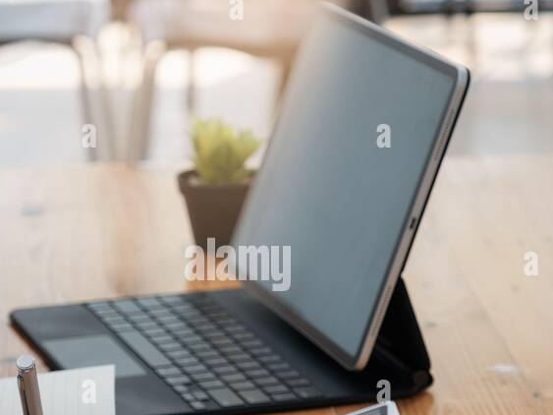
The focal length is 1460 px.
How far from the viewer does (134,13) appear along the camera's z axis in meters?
3.48

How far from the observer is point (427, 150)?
107 centimetres

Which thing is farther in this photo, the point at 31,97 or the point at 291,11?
the point at 31,97

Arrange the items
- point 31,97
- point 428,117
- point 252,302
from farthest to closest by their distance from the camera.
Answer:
1. point 31,97
2. point 252,302
3. point 428,117

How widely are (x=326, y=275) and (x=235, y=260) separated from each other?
0.18 m

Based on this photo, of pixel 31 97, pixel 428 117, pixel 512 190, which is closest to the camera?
pixel 428 117

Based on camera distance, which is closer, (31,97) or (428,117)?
(428,117)

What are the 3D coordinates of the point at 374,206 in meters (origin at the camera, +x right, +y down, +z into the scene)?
(0.08, 0.00, 1.13)

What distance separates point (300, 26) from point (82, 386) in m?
2.25

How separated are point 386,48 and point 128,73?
3.52 meters

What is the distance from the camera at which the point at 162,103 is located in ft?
14.8

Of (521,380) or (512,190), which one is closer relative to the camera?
(521,380)

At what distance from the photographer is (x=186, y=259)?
1.42 metres

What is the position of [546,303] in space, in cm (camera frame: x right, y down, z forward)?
(24, 9, 131)

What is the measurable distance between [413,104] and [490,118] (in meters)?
3.25

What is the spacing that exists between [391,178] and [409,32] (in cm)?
416

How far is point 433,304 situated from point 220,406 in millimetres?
299

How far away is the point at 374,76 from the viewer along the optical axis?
1.18 meters

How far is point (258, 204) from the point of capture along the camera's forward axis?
133 centimetres

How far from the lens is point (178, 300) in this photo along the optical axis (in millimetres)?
1294

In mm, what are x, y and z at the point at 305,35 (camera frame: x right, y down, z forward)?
(26, -153, 1323)

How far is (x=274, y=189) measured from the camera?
4.29ft

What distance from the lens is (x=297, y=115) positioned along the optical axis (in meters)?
1.31
